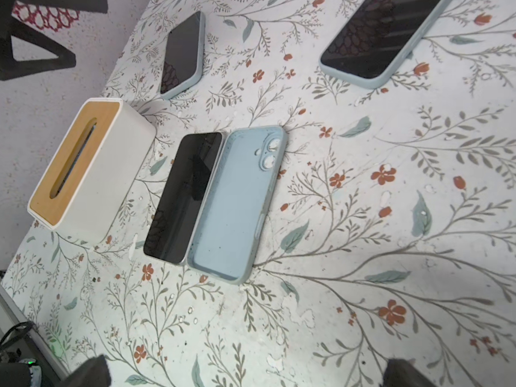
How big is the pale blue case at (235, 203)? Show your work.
Physical span ≈ 15.4 cm
Edge pixels: (215, 276), (257, 127)
Apparent span = √((257 − 215)² + (276 − 127)²) = 155 px
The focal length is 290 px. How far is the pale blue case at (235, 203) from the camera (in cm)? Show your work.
Distance = focal length × physical span ÷ apparent span = 290 × 15.4 ÷ 155 = 28.8 cm
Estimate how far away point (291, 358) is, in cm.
21.2
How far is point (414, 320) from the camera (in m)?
0.182
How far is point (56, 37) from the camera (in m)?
0.570
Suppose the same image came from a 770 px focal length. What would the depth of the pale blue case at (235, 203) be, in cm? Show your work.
Distance = focal length × physical span ÷ apparent span = 770 × 15.4 ÷ 155 = 76.5 cm
